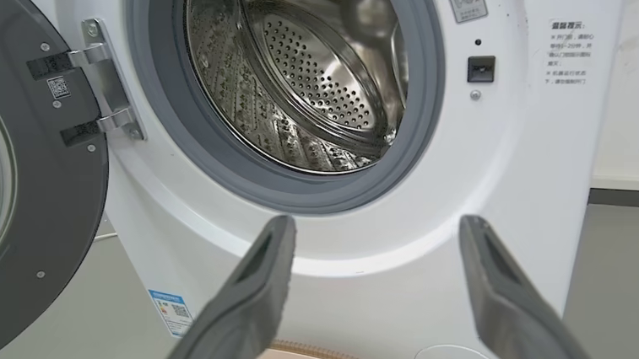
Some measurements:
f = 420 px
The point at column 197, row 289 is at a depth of 0.64 meters.
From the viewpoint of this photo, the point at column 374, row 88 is 0.80 meters away.
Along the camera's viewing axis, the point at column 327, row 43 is 0.79 meters out.
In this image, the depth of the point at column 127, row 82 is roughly 0.52 meters.
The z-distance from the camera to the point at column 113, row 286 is 0.99 meters.
